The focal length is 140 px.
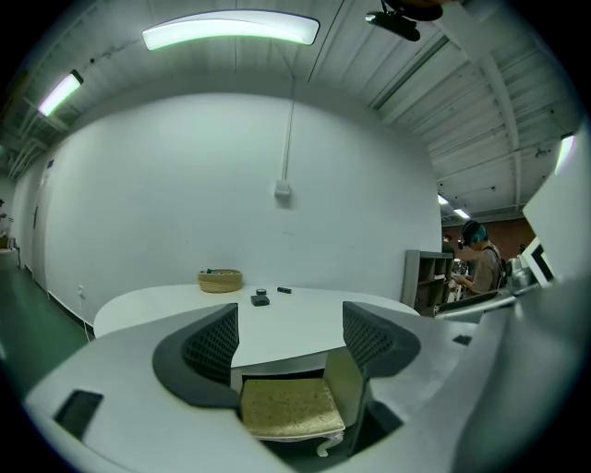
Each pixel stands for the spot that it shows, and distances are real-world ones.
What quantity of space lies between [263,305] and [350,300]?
0.43 m

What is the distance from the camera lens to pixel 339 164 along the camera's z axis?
3.240 ft

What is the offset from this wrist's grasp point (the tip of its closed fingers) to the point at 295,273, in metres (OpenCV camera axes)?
(-0.012, 0.185, 0.749)

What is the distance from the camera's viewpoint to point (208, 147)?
2.529ft

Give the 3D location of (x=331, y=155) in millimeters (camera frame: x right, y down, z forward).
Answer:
(274, -623, 976)

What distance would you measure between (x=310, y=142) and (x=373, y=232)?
2.790 feet

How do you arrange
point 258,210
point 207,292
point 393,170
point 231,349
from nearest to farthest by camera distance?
point 231,349 < point 207,292 < point 258,210 < point 393,170

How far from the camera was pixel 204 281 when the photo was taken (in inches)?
23.21

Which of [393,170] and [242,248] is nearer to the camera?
[242,248]

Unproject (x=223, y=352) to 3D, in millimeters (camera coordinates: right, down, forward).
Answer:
(-44, 70, 64)

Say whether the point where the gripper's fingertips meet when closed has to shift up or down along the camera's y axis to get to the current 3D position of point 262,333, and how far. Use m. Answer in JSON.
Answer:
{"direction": "down", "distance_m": 0.228}

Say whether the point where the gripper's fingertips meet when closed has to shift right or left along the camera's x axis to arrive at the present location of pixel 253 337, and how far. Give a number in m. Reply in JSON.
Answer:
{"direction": "left", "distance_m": 0.123}

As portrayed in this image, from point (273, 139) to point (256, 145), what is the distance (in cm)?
13.5

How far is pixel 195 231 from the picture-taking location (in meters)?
0.73

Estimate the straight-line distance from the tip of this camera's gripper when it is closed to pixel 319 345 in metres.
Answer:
0.32

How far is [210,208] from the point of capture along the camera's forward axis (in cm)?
76.3

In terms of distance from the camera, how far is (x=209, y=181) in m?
0.77

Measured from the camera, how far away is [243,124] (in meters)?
0.83

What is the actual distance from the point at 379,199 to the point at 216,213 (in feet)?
4.04

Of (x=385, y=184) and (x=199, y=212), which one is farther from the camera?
(x=385, y=184)

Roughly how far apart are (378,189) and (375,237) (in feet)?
1.38

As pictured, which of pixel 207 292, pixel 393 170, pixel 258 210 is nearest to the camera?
pixel 207 292

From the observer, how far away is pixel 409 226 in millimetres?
1145

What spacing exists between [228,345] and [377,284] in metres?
1.22

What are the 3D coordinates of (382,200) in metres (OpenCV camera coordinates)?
(0.751, -0.312, 1.071)

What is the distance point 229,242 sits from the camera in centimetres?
78.0

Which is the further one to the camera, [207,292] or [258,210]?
[258,210]
